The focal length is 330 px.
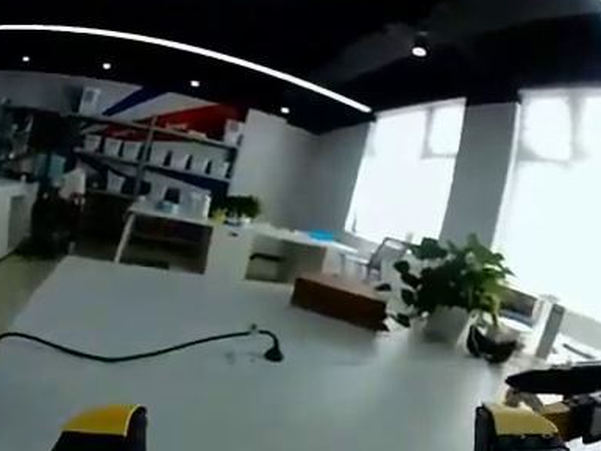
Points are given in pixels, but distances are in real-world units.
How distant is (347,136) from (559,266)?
12.758ft

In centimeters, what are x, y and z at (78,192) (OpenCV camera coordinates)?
(-295.6, -51.0, 368.3)

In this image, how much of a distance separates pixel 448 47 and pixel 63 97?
6016mm

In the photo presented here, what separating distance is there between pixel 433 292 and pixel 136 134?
18.271 ft

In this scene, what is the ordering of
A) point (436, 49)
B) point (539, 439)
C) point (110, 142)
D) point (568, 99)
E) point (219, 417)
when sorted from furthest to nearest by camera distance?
point (110, 142) → point (436, 49) → point (568, 99) → point (219, 417) → point (539, 439)

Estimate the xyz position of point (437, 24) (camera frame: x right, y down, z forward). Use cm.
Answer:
(121.3, -190.5, 245.5)

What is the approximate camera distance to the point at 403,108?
4123 mm

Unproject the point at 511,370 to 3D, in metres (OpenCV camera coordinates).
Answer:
(0.633, 0.425, 0.776)

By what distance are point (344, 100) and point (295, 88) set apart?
1.303 metres

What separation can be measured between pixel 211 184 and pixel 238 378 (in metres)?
5.167

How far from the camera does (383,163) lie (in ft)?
14.119

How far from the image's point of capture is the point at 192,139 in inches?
208.18

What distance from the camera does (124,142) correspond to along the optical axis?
4890 millimetres

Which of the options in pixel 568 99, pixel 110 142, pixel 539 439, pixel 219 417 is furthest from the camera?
pixel 110 142

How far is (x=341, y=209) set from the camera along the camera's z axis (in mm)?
4849

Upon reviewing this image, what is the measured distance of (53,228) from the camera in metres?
3.351

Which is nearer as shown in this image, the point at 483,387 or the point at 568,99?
the point at 483,387

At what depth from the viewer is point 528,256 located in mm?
2178

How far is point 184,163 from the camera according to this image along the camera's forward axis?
519.2 centimetres

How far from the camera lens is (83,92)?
464.9 centimetres

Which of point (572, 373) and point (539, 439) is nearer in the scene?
point (539, 439)

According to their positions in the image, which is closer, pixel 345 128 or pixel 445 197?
pixel 445 197

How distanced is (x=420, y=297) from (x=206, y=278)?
716mm
